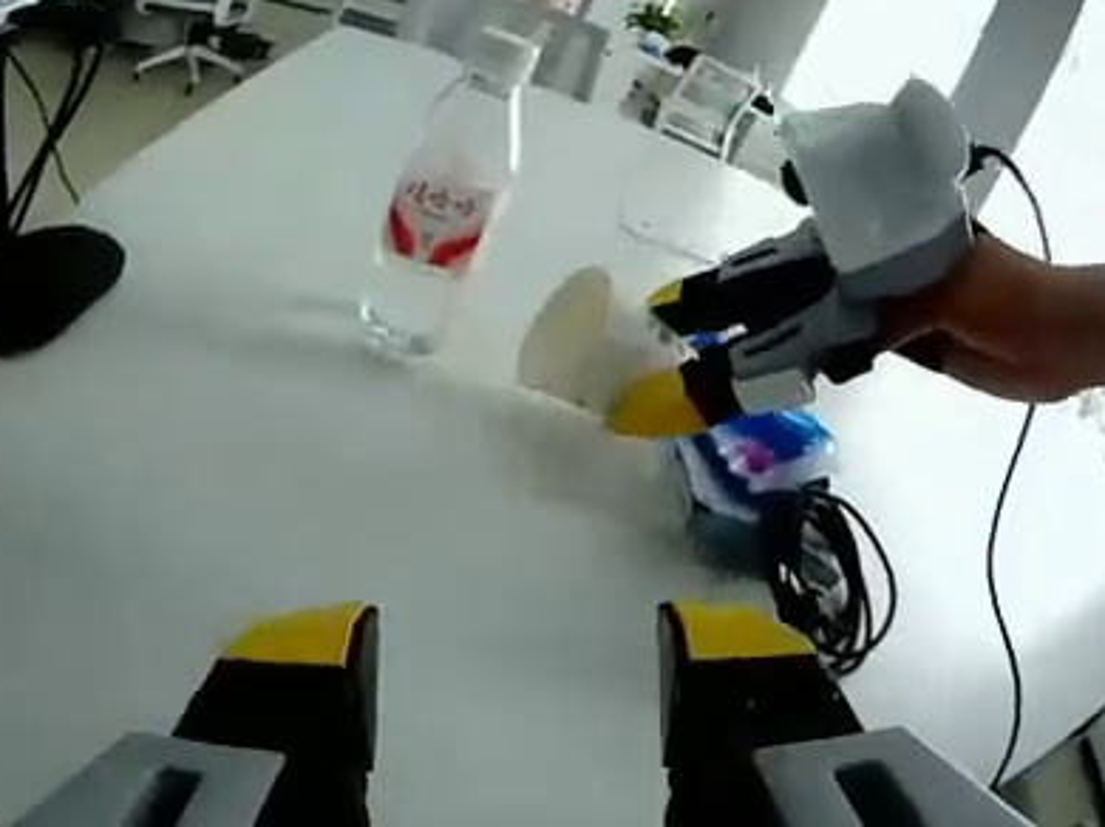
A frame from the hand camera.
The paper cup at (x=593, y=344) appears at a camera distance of 26.0cm.
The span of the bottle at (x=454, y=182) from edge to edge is 4.8cm.
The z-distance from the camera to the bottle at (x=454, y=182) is 25.9cm.
